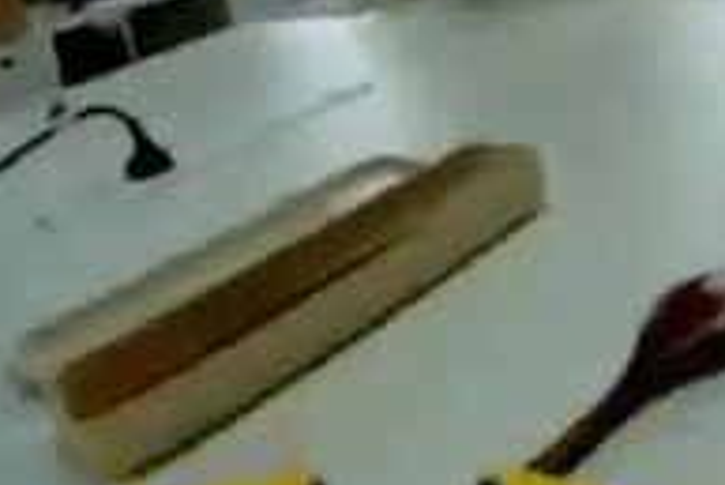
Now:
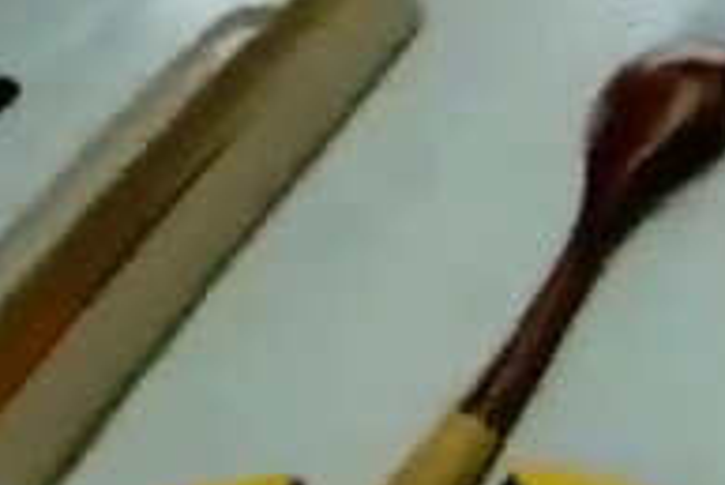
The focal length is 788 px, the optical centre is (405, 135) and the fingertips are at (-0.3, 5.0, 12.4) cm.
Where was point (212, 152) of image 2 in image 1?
[341, 268]
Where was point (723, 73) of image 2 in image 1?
out of view
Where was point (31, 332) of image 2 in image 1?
[160, 361]
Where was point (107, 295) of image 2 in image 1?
[224, 353]
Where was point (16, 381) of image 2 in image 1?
[134, 394]
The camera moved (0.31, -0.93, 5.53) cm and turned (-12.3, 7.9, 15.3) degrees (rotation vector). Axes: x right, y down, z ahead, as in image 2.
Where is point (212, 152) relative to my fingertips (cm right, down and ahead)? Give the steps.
Match in image 1: (341, 268)
Lens distortion: too large to triangulate
Depth ≈ 26.2 cm
Right of the camera ≈ -6.6 cm
Down from the camera ≈ 0.6 cm
Offset = (right, down, depth) - fingertips = (-6.6, 0.6, 26.2) - (-0.3, 5.0, 12.4) = (-6.3, -4.4, 13.8) cm
Between the fingers? no
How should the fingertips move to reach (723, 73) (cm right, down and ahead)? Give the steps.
Match in image 1: out of view, so can't triangulate
Depth ≈ 18.6 cm
Right of the camera ≈ 8.0 cm
Down from the camera ≈ -1.6 cm
Offset = (right, down, depth) - fingertips = (8.0, -1.6, 18.6) - (-0.3, 5.0, 12.4) = (8.3, -6.6, 6.2) cm
Between the fingers? no
